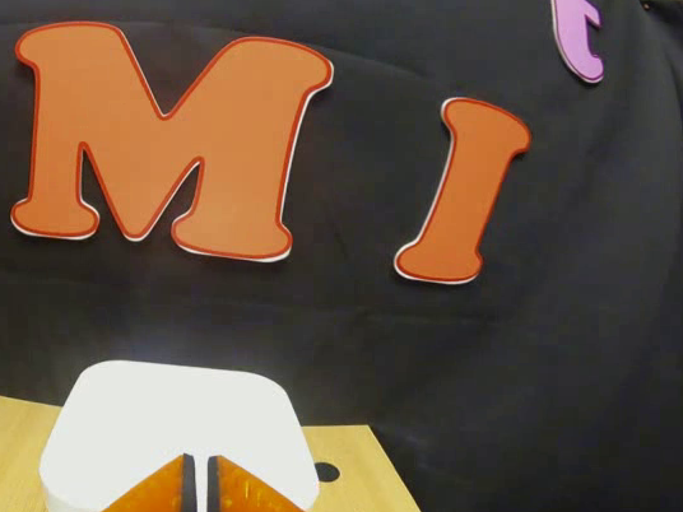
Find the depth of pixel (265, 156).
approximately 43.5 centimetres

How far is pixel (333, 459) from where the picture was taken?
approximately 60.6 centimetres

Would you say pixel (464, 347) is behind pixel (393, 131), depth-wise, from the camera's view?
yes

